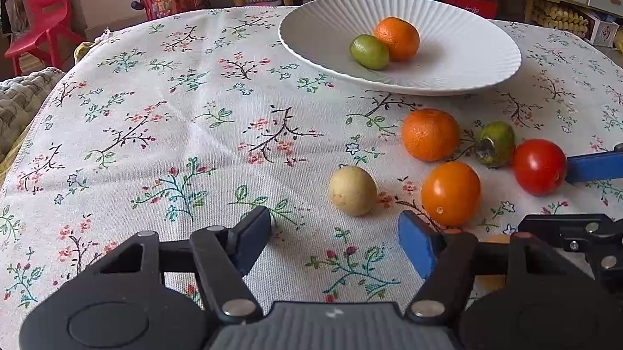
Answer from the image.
Query: Where should a robot be, left or right of the orange tomato at (450, 193), to push it away from the side edge of the picture it's nearest?
Result: right
Query: Moving straight from the camera at a steady speed, which of the orange tomato at (450, 193) or the small green fruit at (371, 53) would be reached sooner?
Result: the orange tomato
Query: If a scanner read this picture from top to bottom, which of the orange tomato at (450, 193) or the small green fruit at (371, 53) would get scanned first?
Result: the small green fruit
